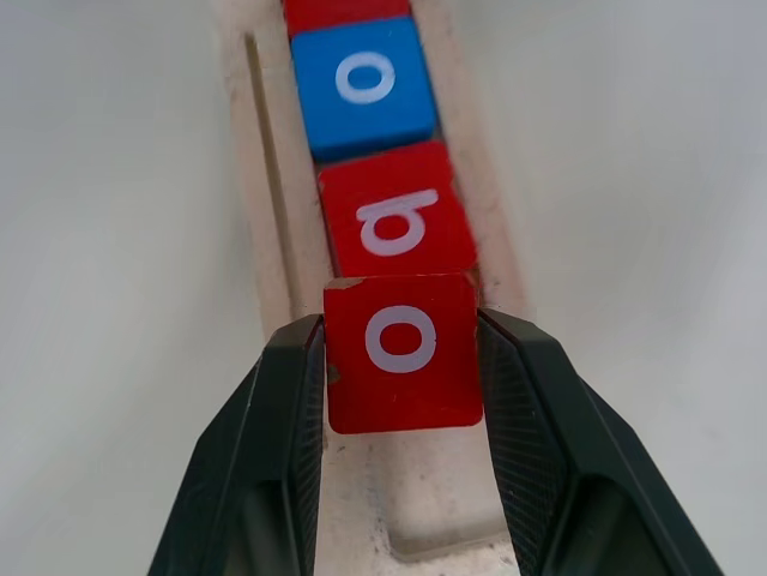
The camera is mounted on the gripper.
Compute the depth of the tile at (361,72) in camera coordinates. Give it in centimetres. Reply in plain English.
Looking through the camera, the tile at (361,72) is about 11.9cm away.

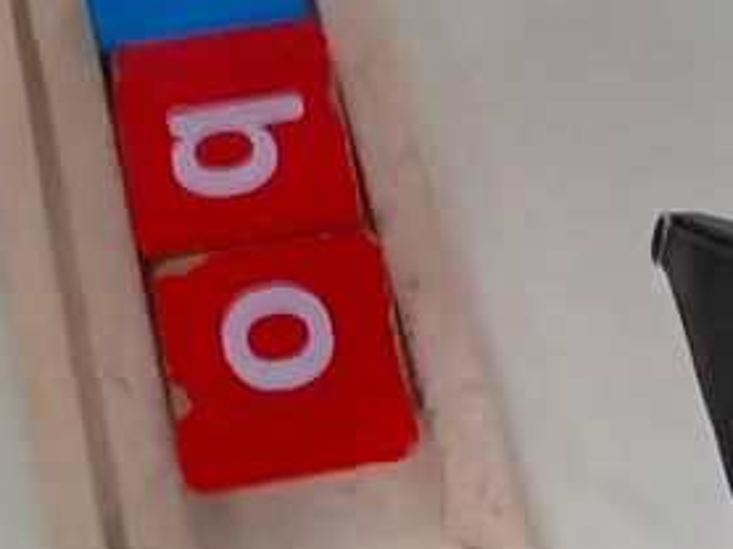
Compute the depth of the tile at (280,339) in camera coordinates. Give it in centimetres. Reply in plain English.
Looking through the camera, the tile at (280,339) is about 13.0cm away.

